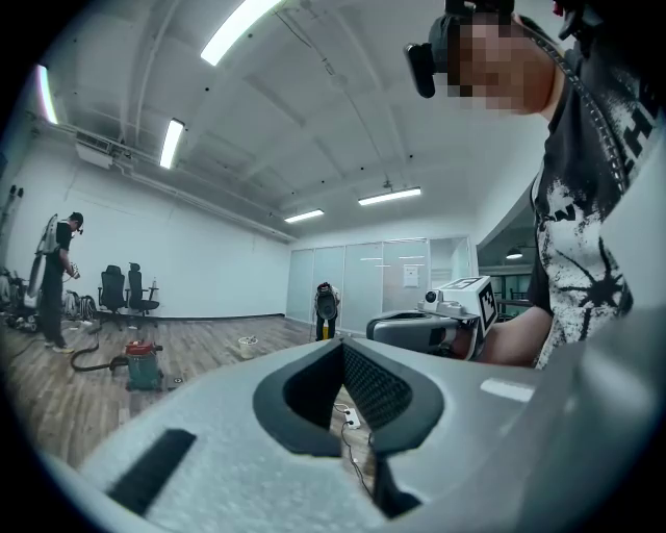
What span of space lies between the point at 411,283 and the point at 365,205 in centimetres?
253.8

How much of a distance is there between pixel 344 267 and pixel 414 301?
6.734 ft

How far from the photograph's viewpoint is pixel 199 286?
10.316 ft

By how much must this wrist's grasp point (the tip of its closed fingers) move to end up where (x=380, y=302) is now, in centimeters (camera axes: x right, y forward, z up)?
(105.2, 359.7, -91.8)

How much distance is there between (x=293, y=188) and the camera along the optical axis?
4.085 m

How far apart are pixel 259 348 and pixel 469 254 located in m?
4.665

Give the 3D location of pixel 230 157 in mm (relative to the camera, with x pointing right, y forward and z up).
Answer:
(-2474, 2783, 2447)

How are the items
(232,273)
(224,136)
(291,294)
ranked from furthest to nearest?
(291,294) → (232,273) → (224,136)

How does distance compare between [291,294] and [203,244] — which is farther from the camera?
[291,294]

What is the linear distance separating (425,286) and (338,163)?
133.82 inches

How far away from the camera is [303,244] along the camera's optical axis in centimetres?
539.9

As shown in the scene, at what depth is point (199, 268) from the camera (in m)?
3.178

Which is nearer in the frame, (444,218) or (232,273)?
(444,218)

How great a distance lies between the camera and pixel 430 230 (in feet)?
11.184

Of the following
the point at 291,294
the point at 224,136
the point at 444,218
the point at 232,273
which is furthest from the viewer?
the point at 291,294

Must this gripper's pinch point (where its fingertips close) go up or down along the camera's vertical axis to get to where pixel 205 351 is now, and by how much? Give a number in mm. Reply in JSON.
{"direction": "down", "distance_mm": 1273}

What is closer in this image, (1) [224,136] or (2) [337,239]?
(1) [224,136]

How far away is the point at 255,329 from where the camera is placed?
3380 millimetres

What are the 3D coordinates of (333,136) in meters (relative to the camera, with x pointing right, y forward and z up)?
(-0.074, 2.510, 2.425)

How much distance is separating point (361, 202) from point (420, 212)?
5.548ft

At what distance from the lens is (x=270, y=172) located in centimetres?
345.1

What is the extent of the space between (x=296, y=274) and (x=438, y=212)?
4687mm

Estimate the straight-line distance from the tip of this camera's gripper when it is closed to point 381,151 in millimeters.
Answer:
3598

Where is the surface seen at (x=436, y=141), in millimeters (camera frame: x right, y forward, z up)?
(1871, 2195, 2310)

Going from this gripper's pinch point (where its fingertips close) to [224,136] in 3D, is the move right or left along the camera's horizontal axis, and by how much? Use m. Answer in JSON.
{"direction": "left", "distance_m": 2.318}

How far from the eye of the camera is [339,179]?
3615 mm

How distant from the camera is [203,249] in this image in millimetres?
3286
